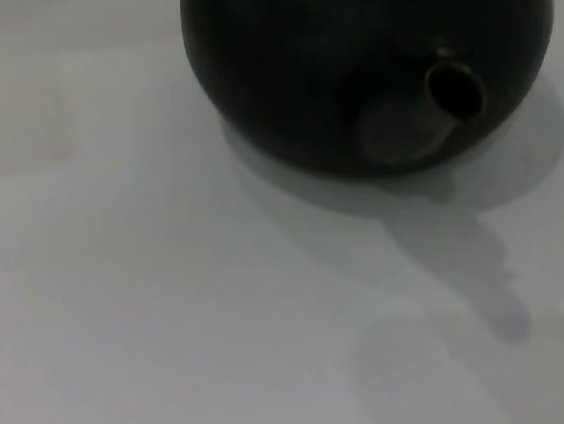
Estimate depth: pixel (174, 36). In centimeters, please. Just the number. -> 34.3
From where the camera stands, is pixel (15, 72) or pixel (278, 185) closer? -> pixel (278, 185)
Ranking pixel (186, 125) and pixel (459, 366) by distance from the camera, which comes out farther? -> pixel (186, 125)
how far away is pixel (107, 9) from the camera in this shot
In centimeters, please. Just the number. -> 35.6
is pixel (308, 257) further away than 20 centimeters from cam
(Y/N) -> Y
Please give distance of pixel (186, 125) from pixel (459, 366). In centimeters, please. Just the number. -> 14.2
